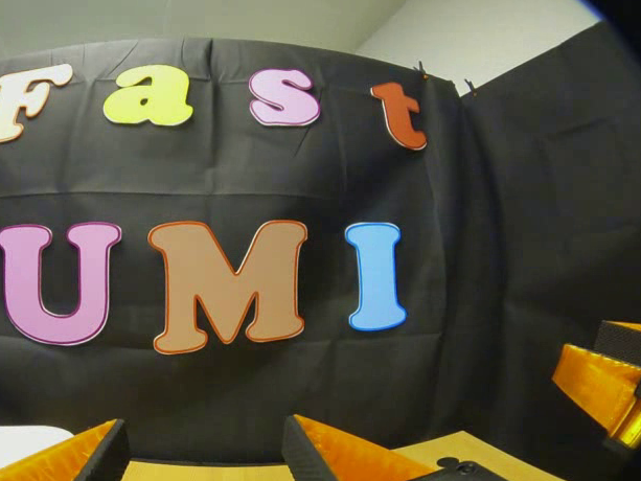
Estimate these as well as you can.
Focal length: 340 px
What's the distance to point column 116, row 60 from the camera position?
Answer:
67 centimetres
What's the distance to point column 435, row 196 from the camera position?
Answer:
82 centimetres
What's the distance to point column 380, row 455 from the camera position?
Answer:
10 centimetres
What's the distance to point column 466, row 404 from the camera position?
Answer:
78 centimetres
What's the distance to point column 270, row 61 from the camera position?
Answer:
80 centimetres
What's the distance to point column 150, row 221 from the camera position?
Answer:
60 centimetres
